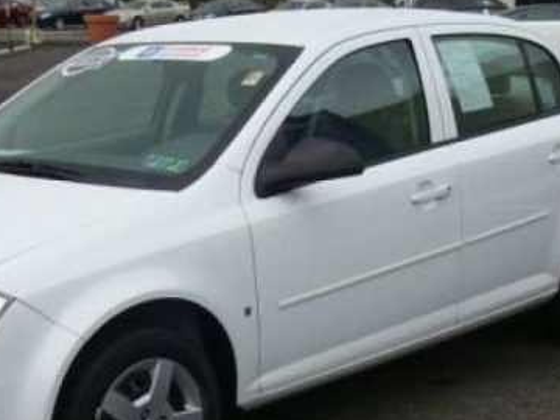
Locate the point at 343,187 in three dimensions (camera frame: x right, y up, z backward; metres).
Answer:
(0.22, 0.08, -4.78)

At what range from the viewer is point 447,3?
29.0 m

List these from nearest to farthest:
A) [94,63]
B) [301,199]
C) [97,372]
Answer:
[97,372] < [301,199] < [94,63]

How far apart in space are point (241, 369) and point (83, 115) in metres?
1.32

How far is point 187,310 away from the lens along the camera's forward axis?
14.0 feet

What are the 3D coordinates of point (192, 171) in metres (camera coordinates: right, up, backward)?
(-0.30, 0.13, -4.47)

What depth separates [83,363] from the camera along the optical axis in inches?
154

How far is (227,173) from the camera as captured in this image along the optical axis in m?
4.47

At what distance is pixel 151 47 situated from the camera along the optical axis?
5.33 m

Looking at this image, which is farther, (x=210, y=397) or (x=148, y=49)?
(x=148, y=49)

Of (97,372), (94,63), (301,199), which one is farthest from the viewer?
(94,63)

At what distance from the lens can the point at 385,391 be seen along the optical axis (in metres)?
5.56

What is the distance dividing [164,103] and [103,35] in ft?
137

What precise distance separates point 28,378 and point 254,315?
0.95m

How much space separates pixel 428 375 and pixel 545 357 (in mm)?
620

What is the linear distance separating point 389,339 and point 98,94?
1493mm

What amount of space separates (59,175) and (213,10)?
131 feet

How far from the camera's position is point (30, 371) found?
12.3 feet

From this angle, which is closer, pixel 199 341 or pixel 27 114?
pixel 199 341

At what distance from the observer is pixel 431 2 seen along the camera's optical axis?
1173 inches

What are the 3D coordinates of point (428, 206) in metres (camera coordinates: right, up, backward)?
(0.56, 0.01, -5.11)

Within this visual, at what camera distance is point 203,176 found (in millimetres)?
4430

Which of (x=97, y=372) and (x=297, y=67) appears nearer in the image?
(x=97, y=372)
